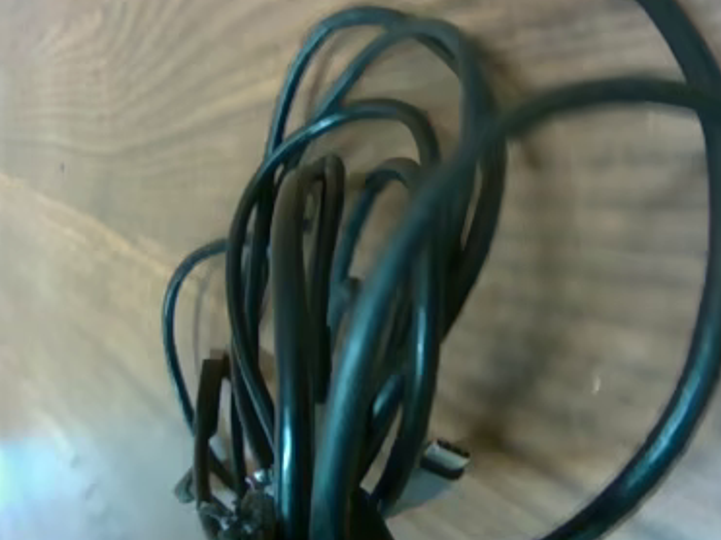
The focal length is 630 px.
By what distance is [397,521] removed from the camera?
16.9 cm

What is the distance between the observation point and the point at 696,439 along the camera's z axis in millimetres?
111

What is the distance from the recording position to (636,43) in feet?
0.39

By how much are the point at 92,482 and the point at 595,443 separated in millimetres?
351

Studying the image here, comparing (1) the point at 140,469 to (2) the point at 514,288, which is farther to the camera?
(1) the point at 140,469

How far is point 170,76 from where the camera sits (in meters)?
0.28

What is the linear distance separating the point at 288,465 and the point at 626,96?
0.09 meters

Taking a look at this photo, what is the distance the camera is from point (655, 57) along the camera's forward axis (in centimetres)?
11.6

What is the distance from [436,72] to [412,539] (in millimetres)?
120

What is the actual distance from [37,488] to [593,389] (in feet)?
1.68

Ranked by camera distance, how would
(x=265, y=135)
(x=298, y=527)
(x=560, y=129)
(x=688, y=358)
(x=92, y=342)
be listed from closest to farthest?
(x=298, y=527) → (x=688, y=358) → (x=560, y=129) → (x=265, y=135) → (x=92, y=342)

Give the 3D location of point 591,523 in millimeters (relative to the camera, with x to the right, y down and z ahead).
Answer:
(44, 48, 121)

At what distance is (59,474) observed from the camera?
0.45m

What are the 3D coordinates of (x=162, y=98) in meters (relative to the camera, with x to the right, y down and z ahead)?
(-0.092, -0.079, 0.289)

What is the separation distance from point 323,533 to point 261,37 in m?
0.19

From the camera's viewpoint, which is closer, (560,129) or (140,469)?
(560,129)

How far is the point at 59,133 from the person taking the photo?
0.43 meters

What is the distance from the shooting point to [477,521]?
0.15m

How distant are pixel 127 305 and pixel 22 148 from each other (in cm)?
28.3

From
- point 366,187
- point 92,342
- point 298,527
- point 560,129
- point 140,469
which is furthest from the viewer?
point 92,342

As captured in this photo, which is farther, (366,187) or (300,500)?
(366,187)

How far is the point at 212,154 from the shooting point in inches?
9.82

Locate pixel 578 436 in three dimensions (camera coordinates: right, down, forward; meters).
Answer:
(0.044, 0.034, 0.128)
